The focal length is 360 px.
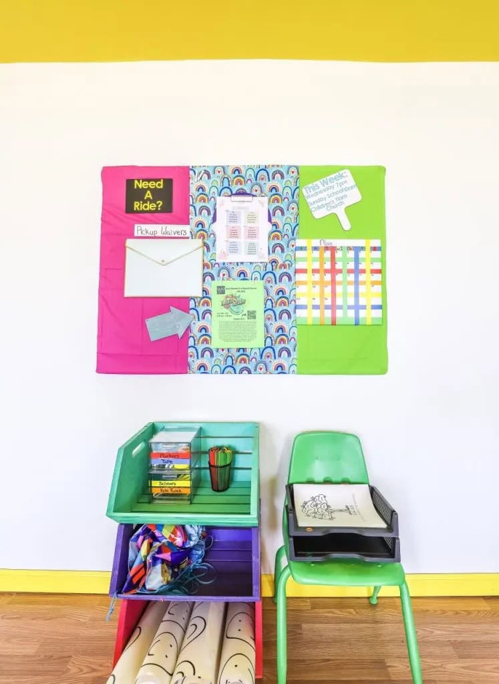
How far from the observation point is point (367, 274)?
5.27 feet

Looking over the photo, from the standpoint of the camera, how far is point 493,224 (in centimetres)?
164

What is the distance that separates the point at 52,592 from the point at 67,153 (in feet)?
6.56

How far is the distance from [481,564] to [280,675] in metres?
1.08

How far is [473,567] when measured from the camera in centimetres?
164

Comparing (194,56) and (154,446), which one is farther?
(194,56)

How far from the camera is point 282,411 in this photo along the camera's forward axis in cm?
163

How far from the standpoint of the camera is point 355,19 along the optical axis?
4.73ft

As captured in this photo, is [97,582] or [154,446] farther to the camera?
[97,582]

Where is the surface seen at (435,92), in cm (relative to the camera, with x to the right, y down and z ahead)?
(84, -112, 164)

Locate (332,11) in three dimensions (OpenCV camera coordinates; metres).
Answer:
(0.32, -1.28, 1.41)

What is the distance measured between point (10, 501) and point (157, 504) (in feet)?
2.80

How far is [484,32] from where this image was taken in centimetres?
149

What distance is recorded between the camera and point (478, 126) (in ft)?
5.38

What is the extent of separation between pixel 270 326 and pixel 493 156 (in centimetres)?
127

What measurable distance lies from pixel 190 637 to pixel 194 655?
80mm

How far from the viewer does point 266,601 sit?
162cm

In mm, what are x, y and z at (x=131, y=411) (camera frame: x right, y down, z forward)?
(-534, 315, 1646)

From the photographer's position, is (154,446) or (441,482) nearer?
(154,446)

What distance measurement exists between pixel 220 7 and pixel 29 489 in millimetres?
2168

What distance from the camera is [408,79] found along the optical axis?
64.7 inches
